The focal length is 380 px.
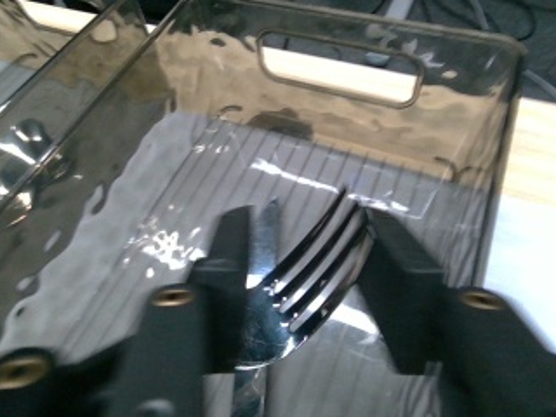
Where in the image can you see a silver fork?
(313, 277)

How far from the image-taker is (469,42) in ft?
0.501

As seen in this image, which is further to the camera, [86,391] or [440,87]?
[440,87]

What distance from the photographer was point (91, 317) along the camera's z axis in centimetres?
18.3

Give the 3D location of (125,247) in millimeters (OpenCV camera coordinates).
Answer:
(-81, 21, 200)

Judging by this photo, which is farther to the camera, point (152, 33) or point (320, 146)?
point (320, 146)

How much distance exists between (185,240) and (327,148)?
0.317 feet

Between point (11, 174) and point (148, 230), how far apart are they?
0.068 meters

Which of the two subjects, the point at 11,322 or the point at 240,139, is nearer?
the point at 11,322

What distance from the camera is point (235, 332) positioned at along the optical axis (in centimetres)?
7.7

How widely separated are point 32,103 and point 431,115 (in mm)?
187

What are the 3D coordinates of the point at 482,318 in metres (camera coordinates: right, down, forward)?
(0.034, 0.018, 0.063)

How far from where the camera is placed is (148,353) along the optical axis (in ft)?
0.173

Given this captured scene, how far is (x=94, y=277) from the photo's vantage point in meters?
0.187

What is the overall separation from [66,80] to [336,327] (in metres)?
0.171

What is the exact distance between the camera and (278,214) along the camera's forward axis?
0.202m

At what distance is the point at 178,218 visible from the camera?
0.206 meters

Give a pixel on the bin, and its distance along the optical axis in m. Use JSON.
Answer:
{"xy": [457, 105], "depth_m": 0.178}

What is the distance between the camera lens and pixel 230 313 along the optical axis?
0.247 feet
